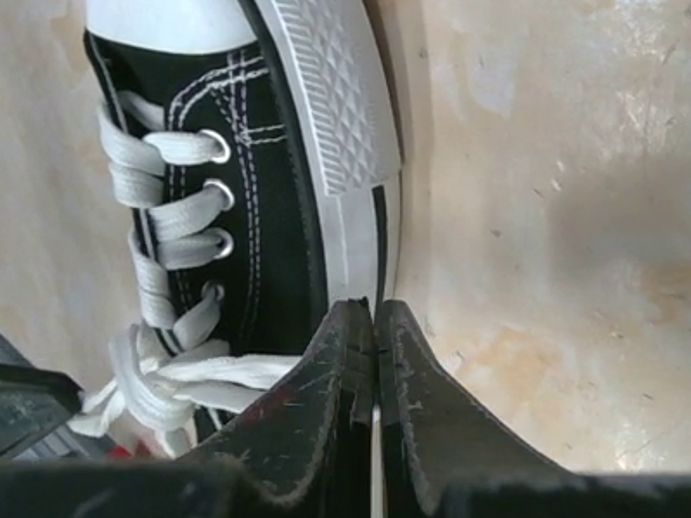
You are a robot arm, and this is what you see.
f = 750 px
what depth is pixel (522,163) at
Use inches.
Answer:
Maybe 6.1 inches.
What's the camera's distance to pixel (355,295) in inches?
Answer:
It's about 7.4 inches away.
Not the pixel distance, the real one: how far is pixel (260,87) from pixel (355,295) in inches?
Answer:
roughly 2.2 inches
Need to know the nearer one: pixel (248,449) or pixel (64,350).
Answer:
Pixel (248,449), I think.
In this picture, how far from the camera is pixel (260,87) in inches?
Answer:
Maybe 6.4 inches.
